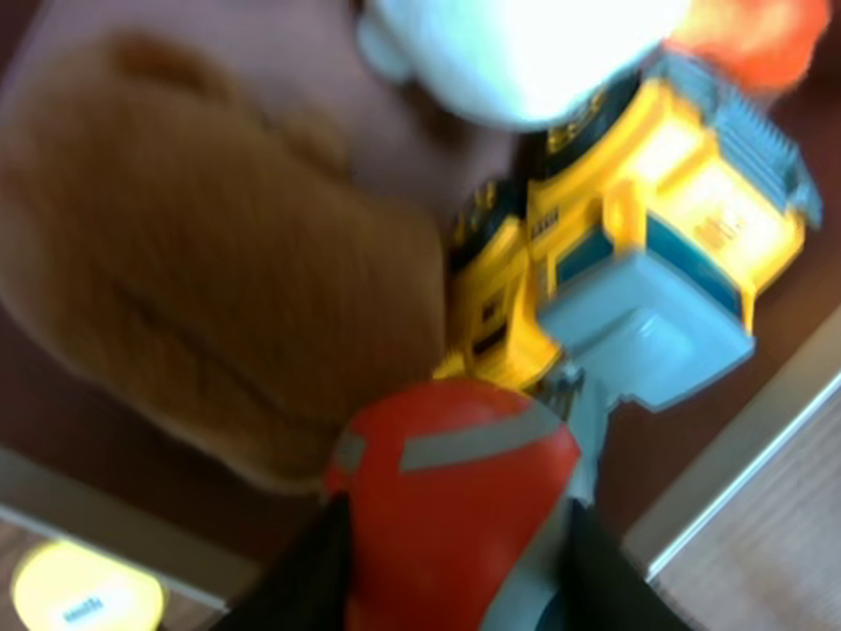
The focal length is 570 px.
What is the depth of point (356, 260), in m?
0.12
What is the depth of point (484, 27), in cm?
11.4
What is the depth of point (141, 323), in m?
0.10
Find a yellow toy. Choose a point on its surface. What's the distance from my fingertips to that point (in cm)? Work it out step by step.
Where the fingertips would meet: at (457, 518), depth ~ 9.5 cm
Yellow toy: at (622, 255), depth ~ 11.4 cm
Forward = object depth - fingertip depth = 11.4 - 9.5 = 1.9 cm
Right of the fingertips ~ 3.3 cm
Down from the fingertips ~ -4.6 cm
Total distance = sqrt(forward**2 + right**2 + down**2) = sqrt(1.9**2 + 3.3**2 + (-4.6)**2) = 6.0 cm
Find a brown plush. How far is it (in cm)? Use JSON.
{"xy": [221, 281], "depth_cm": 10.6}
